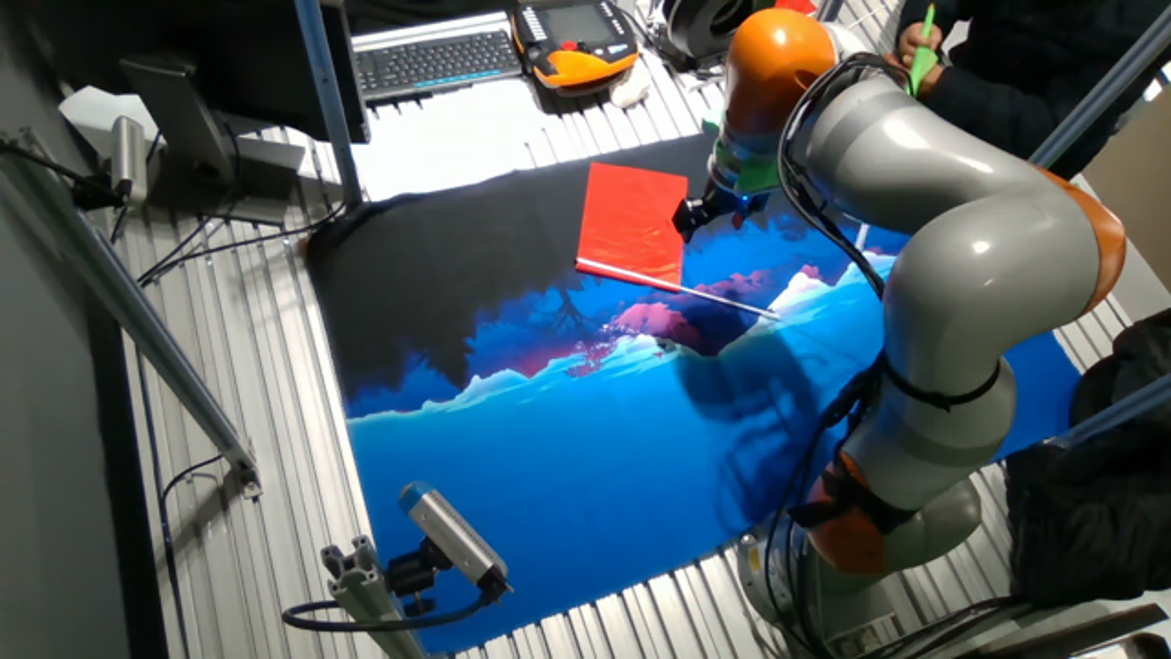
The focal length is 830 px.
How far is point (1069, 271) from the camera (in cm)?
70.7
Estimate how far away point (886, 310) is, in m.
0.781
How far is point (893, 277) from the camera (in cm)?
75.8
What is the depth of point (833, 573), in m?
0.988
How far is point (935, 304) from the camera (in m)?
0.717
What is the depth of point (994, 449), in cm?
86.2
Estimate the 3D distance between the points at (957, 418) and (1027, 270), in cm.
18.0
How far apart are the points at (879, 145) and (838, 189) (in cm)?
6.0
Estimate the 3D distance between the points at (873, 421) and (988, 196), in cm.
27.3
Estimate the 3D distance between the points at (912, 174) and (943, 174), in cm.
2.8
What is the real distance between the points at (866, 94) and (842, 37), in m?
0.175
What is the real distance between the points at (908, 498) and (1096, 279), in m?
0.305
